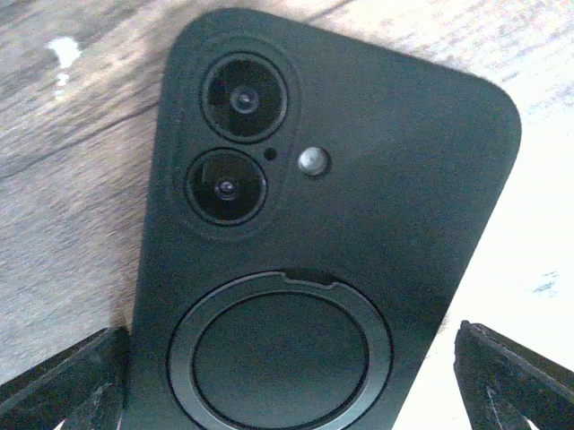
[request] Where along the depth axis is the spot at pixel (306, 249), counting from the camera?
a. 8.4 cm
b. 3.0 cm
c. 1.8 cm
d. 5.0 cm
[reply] a
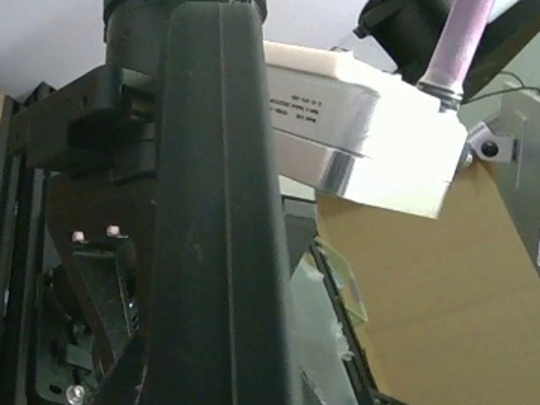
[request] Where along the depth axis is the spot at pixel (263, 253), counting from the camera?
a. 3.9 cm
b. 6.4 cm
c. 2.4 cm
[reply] b
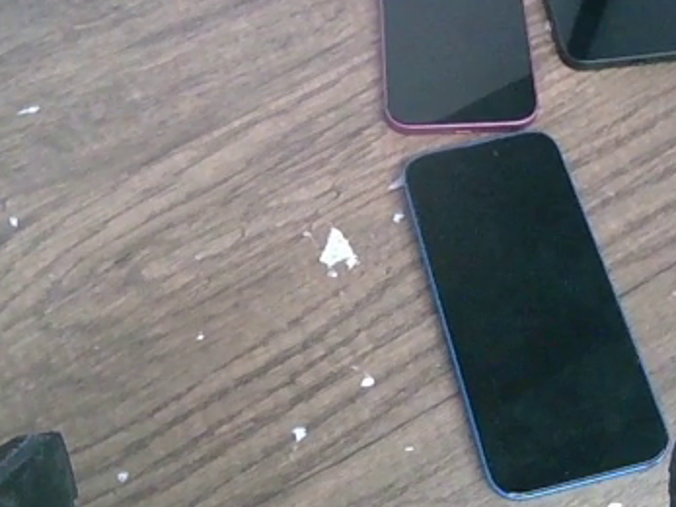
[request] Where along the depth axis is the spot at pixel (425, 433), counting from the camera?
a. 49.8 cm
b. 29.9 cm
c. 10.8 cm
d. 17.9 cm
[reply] b
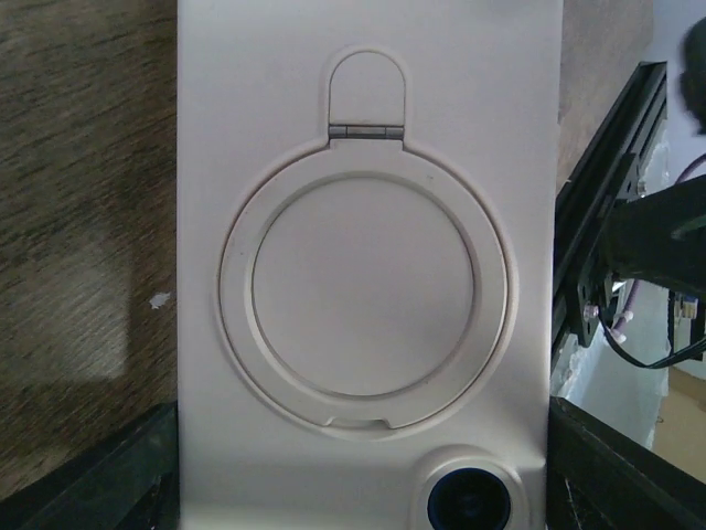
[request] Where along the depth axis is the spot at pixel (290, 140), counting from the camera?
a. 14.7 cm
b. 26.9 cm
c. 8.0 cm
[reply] c
